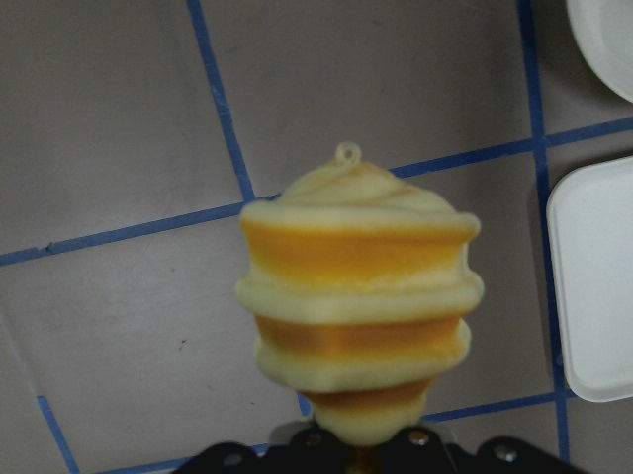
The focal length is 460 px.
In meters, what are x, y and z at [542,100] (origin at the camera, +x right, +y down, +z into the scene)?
(0.175, -0.107, 0.359)

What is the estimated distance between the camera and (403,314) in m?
0.099

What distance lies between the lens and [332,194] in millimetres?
106

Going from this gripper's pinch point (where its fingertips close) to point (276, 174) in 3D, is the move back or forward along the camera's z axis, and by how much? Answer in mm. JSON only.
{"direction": "forward", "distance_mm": 217}

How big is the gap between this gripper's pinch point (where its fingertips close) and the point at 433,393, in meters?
0.307

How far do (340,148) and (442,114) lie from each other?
8.4 cm

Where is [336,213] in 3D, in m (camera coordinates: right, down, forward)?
(0.004, -0.005, 0.099)

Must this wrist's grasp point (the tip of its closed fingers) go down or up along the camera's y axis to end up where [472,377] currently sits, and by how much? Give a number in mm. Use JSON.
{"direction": "down", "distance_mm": 75}

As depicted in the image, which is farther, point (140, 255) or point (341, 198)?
point (140, 255)

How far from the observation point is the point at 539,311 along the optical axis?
0.411 m

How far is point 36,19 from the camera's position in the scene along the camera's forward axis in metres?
0.343

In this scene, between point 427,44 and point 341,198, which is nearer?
point 341,198

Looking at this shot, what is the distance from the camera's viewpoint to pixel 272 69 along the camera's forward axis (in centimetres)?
35.3

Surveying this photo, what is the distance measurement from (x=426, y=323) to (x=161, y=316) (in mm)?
358

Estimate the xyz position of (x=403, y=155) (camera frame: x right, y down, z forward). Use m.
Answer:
(0.068, -0.066, 0.372)

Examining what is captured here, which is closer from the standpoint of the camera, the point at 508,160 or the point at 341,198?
the point at 341,198

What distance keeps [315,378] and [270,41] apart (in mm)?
304

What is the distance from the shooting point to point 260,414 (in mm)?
445

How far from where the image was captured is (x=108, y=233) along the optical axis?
392 mm

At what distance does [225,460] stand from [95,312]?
1.179ft

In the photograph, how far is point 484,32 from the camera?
1.131 ft

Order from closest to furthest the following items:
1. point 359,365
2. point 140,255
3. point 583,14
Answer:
point 359,365 < point 583,14 < point 140,255

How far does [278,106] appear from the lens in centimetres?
36.1

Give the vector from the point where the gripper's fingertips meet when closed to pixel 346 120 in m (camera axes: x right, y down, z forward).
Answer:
(0.010, -0.150, 0.204)

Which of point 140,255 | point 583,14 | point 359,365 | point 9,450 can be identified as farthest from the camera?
point 9,450

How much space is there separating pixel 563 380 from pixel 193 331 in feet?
1.142

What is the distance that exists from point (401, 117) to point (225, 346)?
0.834 ft
